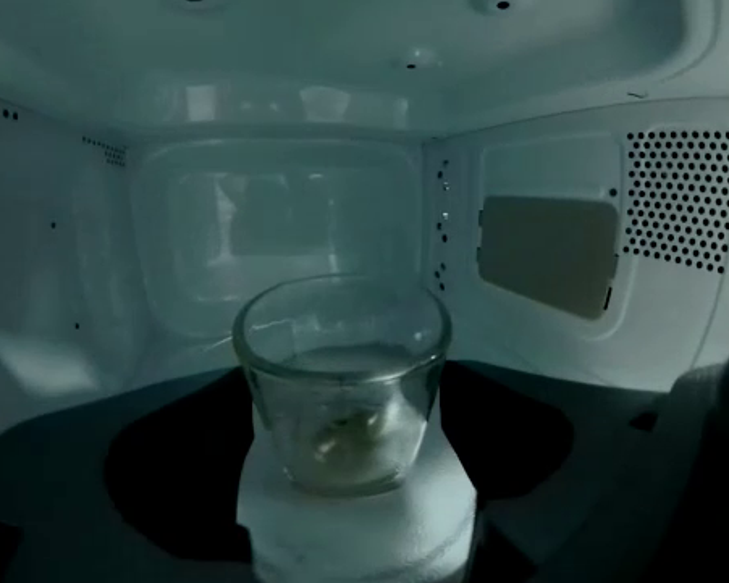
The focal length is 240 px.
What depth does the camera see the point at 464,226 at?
From the lens, the point at 464,226 is about 20.9 cm away.
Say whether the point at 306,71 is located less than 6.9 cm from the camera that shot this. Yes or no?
No
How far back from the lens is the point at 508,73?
In this image, the depth of the point at 508,73 is roughly 11.6 cm.
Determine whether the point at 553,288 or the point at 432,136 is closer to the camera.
Depth-wise, of the point at 553,288 and the point at 432,136, the nearer is the point at 553,288.
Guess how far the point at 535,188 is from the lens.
The z-distance from the camera to the point at 535,188 is 14.3 cm.
